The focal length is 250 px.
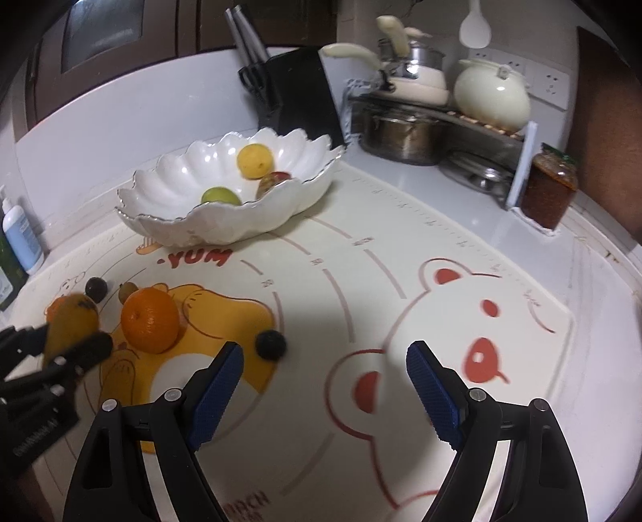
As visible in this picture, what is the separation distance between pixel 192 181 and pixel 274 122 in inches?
6.68

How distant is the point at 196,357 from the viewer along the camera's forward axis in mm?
152

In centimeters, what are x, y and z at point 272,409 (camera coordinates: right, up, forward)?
(-3.1, -8.0, 13.1)

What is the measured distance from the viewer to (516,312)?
0.181 metres

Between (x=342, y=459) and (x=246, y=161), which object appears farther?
(x=246, y=161)

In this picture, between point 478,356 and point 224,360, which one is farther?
point 478,356

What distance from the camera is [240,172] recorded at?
33.4cm

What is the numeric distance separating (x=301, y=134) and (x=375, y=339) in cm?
31.9

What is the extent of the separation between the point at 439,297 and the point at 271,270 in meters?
0.150

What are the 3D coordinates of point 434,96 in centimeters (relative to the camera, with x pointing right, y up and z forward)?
(21.8, 35.4, 35.8)

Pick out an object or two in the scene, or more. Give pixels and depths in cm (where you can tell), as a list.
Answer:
- cream kettle (492,94): 26.3 cm
- black knife block (297,96): 33.5 cm
- red jar (548,188)
- berry (270,344): 15.2 cm

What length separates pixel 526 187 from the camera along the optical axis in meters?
0.309

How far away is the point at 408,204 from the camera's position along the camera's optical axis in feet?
1.042

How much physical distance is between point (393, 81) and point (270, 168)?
12.17 inches

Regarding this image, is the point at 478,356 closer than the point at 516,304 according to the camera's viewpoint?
Yes

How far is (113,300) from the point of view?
7.24 inches

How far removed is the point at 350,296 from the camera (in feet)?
0.647

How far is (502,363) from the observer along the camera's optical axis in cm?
14.6
